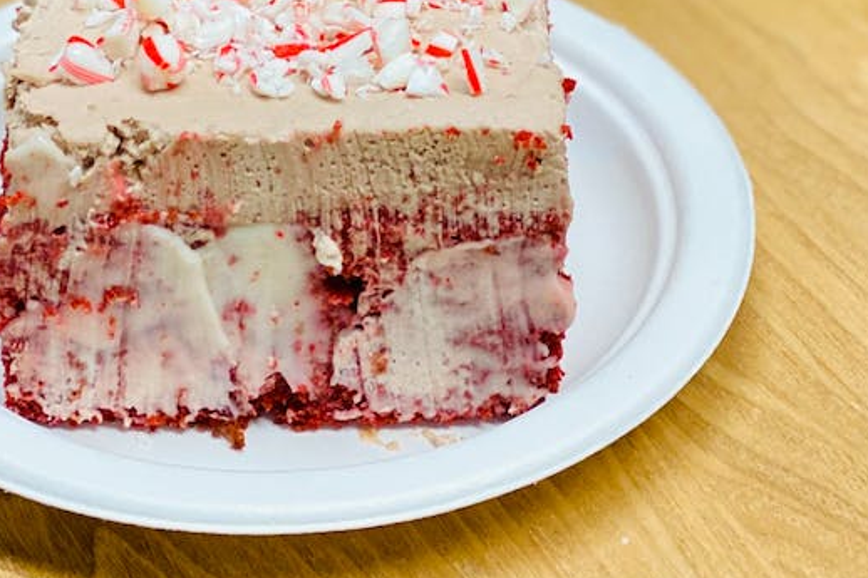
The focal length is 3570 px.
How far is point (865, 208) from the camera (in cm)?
74.9
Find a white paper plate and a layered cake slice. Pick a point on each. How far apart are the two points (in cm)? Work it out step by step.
White paper plate: at (284, 478), depth: about 65.6 cm
Layered cake slice: at (280, 175), depth: about 67.1 cm
Difference in the image plane: about 5.4 cm
Depth difference = 67.1 - 65.6 = 1.5 cm
Straight-line distance = sqrt(difference in the image plane^2 + depth difference^2) = sqrt(5.4^2 + 1.5^2) = 5.6 cm
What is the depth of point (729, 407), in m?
0.700
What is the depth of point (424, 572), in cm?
66.5
